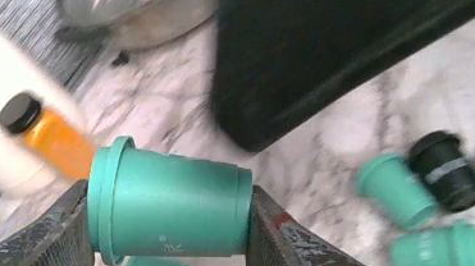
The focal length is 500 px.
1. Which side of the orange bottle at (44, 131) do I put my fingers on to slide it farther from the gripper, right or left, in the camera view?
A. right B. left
A.
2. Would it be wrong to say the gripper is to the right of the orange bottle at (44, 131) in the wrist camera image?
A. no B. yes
A.
